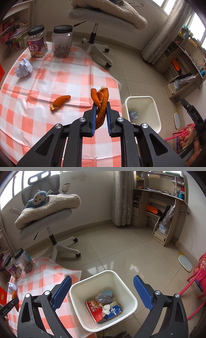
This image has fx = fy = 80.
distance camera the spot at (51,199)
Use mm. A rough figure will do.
About 356 millimetres.
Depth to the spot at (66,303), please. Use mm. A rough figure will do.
The camera is 248 millimetres from the spot at (66,303).
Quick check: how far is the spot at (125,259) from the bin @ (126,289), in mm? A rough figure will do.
Estimated: 492 millimetres.
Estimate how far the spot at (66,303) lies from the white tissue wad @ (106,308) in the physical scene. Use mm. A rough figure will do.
roughly 219 millimetres
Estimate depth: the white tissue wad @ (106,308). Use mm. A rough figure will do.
It's about 357 millimetres away.
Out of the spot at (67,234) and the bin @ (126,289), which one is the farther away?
That would be the spot at (67,234).
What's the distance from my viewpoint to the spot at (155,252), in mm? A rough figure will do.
The spot at (155,252) sits about 788 millimetres away.
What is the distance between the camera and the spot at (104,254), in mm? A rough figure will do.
Roughly 817 millimetres from the viewpoint.
